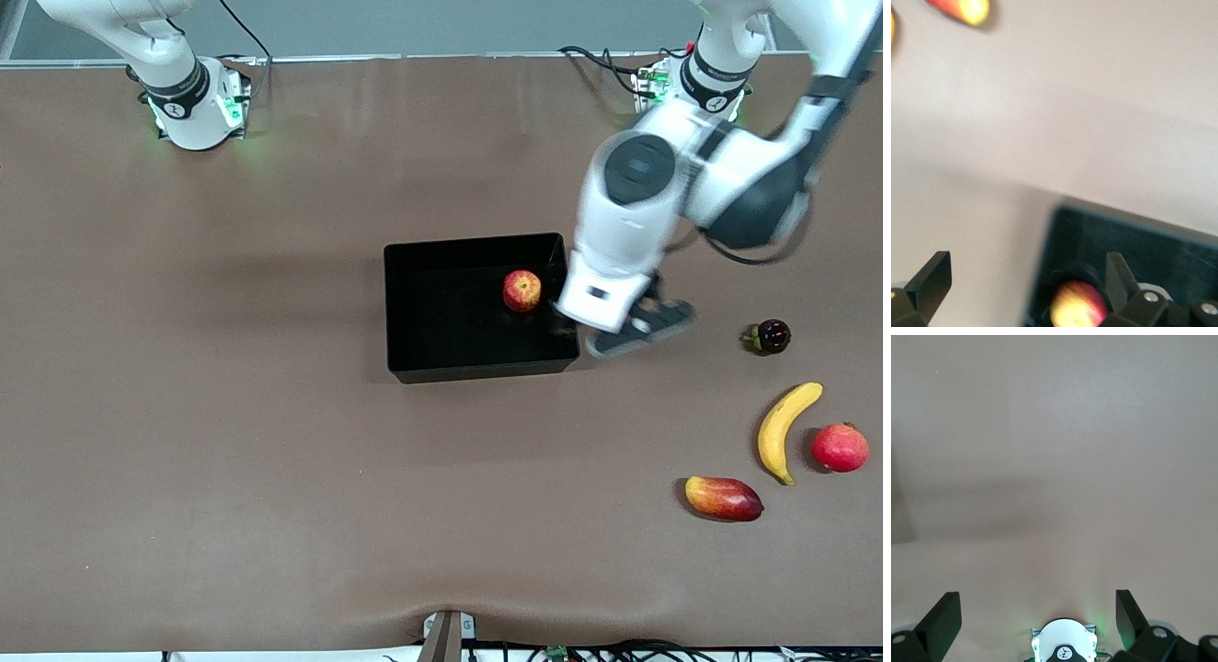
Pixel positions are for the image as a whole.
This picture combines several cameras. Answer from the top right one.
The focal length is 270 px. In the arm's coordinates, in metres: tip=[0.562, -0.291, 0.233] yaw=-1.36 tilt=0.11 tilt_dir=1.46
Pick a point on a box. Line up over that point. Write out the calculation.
Box: at (1152, 246)
Going straight down, the gripper lands at: (1054, 198)
Error right in the picture ≈ 0.143 m
Error up in the picture ≈ -0.069 m
Picture right, in the arm's axes = (cos(yaw), sin(yaw)) = (cos(-1.36), sin(-1.36)) = (0.209, -0.978)
Picture up, in the arm's axes = (-sin(yaw), cos(yaw)) = (0.978, 0.209)
Move = error right · picture right + error up · picture up = 0.143 · (0.209, -0.978) + (-0.069) · (0.978, 0.209) = (-0.038, -0.154) m
New position = tip + move = (0.562, -0.291) + (-0.038, -0.154) = (0.524, -0.445) m
Distance to move = √((-0.038)² + (-0.154)²) = 0.159 m
Lined up before the move (within 0.02 m)? 0.159 ≥ 0.02, so no
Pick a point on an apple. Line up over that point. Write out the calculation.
Apple: at (1077, 305)
Going straight down, the gripper lands at: (1054, 198)
Error right in the picture ≈ 0.032 m
Error up in the picture ≈ -0.129 m
Picture right, in the arm's axes = (cos(yaw), sin(yaw)) = (cos(-1.36), sin(-1.36)) = (0.209, -0.978)
Picture up, in the arm's axes = (-sin(yaw), cos(yaw)) = (0.978, 0.209)
Move = error right · picture right + error up · picture up = 0.032 · (0.209, -0.978) + (-0.129) · (0.978, 0.209) = (-0.119, -0.058) m
New position = tip + move = (0.562, -0.291) + (-0.119, -0.058) = (0.443, -0.349) m
Distance to move = √((-0.119)² + (-0.058)²) = 0.132 m
Lined up before the move (within 0.02 m)? 0.132 ≥ 0.02, so no
